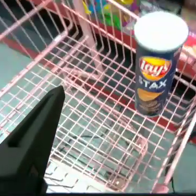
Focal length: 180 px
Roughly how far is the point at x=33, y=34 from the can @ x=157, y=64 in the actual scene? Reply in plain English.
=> Around 1.046 m, point to point.
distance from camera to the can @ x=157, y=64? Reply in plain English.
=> 0.227 m.
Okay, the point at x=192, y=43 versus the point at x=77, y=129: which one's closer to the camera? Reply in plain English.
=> Pretty sure it's the point at x=192, y=43.
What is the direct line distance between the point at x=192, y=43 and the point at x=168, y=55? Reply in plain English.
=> It's about 0.423 m.
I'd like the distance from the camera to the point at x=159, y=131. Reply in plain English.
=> I'd estimate 0.938 m.
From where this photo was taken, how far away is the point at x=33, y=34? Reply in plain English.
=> 1.110 m, roughly.
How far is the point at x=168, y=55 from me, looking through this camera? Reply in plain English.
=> 0.210 m.
